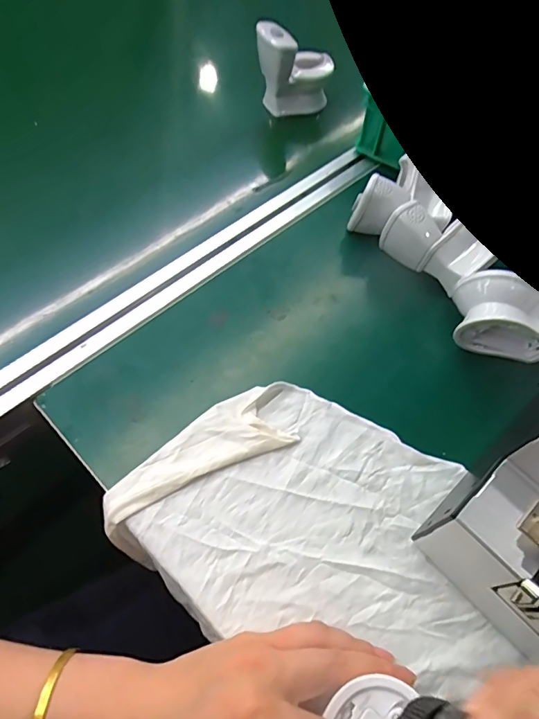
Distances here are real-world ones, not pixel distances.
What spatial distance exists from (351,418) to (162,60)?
4.428 ft

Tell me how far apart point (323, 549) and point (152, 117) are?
1473 millimetres

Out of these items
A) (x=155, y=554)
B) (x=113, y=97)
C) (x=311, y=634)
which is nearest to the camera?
(x=311, y=634)

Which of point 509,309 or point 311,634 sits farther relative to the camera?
point 509,309

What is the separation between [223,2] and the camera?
1.314m

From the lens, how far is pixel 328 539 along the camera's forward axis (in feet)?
1.091

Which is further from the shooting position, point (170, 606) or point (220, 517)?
point (170, 606)

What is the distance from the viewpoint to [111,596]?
1.501ft

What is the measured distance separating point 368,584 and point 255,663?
0.106 meters

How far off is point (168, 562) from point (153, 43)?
138.3 cm

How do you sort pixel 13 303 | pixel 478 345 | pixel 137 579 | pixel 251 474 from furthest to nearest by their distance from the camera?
pixel 13 303, pixel 137 579, pixel 478 345, pixel 251 474

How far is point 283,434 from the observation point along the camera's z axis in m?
0.367

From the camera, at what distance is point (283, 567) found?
32.0 cm

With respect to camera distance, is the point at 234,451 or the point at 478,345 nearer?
the point at 234,451

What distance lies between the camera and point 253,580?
31.5 cm

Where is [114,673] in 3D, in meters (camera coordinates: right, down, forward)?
(-0.089, 0.182, 0.261)

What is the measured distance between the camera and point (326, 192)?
53.5 cm

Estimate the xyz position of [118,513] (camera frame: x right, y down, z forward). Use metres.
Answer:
(-0.111, 0.113, 0.331)

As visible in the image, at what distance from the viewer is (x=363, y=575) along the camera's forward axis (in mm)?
321

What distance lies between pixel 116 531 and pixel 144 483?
0.042 m

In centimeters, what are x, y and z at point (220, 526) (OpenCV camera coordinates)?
(-3.6, 12.3, 33.3)

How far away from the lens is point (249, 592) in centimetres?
31.1

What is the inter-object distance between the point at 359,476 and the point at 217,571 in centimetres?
12.9
